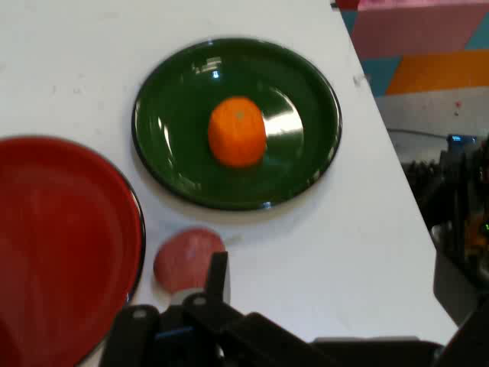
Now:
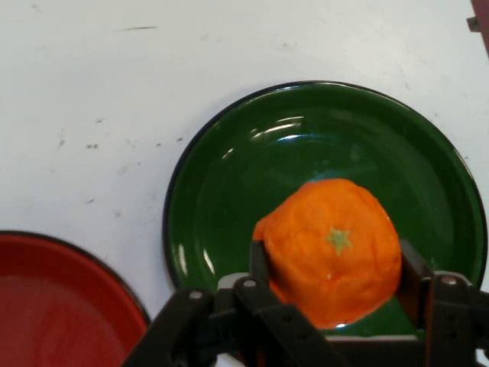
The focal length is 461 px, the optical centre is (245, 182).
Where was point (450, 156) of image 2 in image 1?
[317, 74]
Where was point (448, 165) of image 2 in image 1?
[317, 80]
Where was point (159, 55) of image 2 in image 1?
[120, 32]
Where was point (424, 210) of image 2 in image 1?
[305, 111]
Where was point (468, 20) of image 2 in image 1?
[331, 4]
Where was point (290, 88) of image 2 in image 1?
[213, 41]
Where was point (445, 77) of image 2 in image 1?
[317, 35]
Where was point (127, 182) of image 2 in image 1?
[103, 111]
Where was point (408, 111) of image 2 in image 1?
[290, 50]
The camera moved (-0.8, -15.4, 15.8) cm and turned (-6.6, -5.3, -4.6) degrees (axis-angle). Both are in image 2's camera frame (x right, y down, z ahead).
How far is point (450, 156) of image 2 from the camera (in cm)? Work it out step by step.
In image 1: (317, 74)
Lens distortion: small
Without the rotation = (317, 74) rotated by (6.6, 5.3, 4.6) degrees = (376, 22)
Disparity in y = 22 − 156 = -134 px
Pixels from centre = 22 − 182 = -160 px
Depth = (focal length × move down − pixels from centre × move ahead) / disparity = (461 × (-15.4) − (-160) × 15.8) / (-134) = (-7099.4 − (-2528)) / (-134) = -4571.4 / (-134) = 34.1 cm
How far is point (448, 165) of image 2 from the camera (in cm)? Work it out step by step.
In image 1: (317, 80)
Lens distortion: small
Without the rotation = (317, 80) rotated by (6.6, 5.3, 4.6) degrees = (375, 28)
Disparity in y = 28 − 165 = -137 px
Pixels from centre = 28 − 182 = -154 px
Depth = (focal length × move down − pixels from centre × move ahead) / disparity = (461 × (-15.4) − (-154) × 15.8) / (-137) = (-7099.4 − (-2433.2)) / (-137) = -4666.2 / (-137) = 34.1 cm
